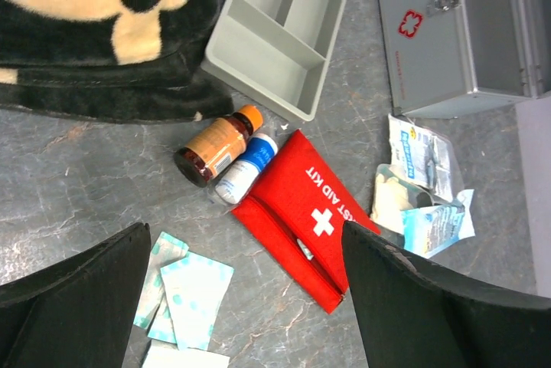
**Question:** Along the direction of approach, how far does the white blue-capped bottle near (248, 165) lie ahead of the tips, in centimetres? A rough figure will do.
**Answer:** 16 centimetres

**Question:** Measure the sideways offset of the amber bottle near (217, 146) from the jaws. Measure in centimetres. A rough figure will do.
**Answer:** 3 centimetres left

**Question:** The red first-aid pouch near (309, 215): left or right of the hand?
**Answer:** right

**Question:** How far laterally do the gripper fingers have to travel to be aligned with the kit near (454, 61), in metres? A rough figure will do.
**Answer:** 0.26 metres right

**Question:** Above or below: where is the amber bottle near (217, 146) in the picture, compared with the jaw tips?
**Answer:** above

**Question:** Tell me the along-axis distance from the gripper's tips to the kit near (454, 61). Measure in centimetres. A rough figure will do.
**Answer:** 30 centimetres

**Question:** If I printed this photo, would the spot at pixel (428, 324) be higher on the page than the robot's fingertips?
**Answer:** no

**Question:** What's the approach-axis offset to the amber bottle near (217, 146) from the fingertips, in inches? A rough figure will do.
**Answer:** 6 inches

